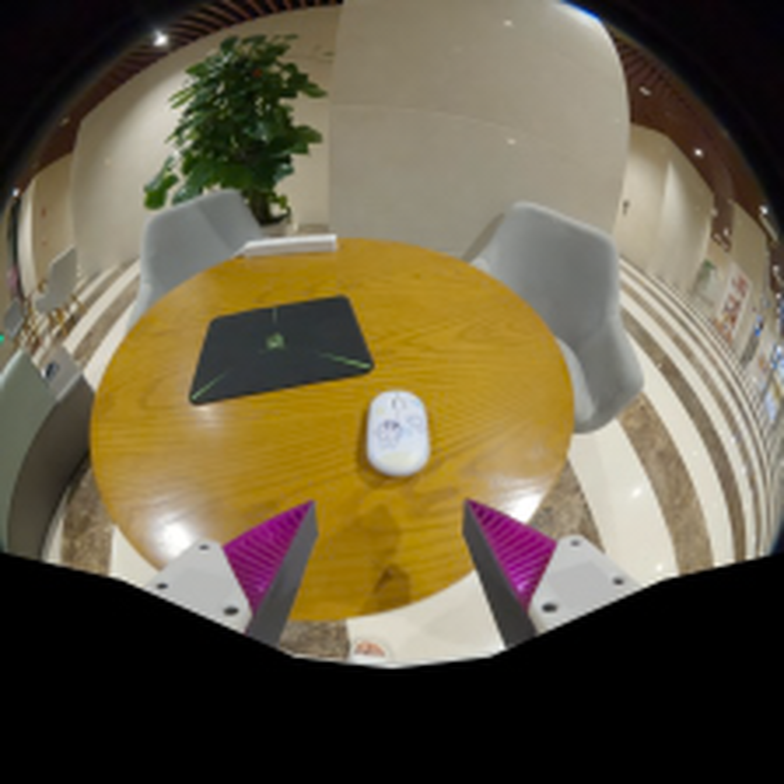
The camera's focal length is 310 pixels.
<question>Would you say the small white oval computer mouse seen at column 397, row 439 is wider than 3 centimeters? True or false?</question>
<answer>true</answer>
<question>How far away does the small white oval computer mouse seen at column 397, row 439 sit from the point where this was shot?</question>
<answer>Close to 28.2 centimeters.</answer>
